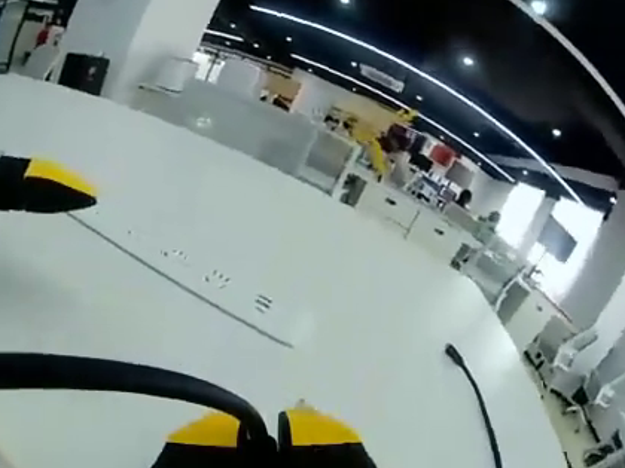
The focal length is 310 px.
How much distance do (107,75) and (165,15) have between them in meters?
0.764

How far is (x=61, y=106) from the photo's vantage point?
0.551 metres

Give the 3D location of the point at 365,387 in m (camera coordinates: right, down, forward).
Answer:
(0.046, 0.120, 0.229)

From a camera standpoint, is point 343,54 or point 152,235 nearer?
point 152,235

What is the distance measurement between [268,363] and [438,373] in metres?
0.205

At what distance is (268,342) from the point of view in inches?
8.78

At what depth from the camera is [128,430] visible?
0.359 feet

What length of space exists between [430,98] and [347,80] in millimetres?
1544

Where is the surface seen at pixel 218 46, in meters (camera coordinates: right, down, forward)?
(-1.589, -3.539, 4.922)

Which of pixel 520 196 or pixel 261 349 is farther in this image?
pixel 520 196

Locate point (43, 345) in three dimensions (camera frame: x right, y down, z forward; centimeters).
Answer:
(-14.4, 5.9, 11.6)

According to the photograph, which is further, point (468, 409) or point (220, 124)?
point (220, 124)

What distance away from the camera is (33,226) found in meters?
0.187

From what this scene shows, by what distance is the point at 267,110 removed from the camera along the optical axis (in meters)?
0.854

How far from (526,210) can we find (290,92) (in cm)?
493.5

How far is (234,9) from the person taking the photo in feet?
14.820

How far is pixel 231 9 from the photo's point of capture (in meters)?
4.521

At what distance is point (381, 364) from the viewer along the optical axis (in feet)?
0.876

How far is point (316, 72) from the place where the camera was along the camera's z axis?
4985 mm

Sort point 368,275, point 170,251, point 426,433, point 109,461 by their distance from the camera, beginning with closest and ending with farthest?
point 109,461 → point 426,433 → point 170,251 → point 368,275

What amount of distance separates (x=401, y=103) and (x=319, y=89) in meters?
1.464

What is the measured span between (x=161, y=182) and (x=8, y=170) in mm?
287

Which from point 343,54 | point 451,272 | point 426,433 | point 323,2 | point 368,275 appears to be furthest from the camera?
point 343,54
